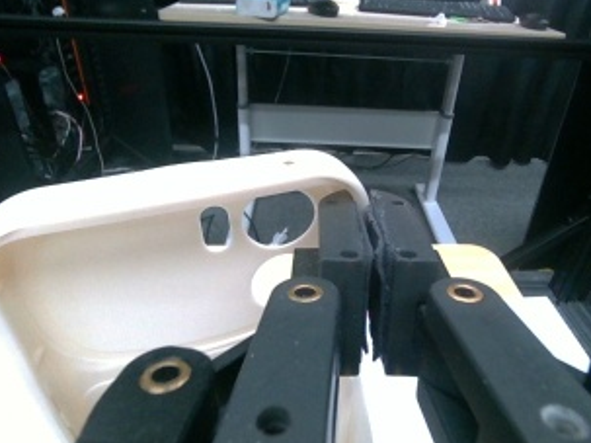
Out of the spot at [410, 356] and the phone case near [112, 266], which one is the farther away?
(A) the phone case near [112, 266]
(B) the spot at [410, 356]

A

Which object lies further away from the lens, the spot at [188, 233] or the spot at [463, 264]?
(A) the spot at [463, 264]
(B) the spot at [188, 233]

A

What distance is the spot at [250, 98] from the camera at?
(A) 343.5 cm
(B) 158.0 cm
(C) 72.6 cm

B

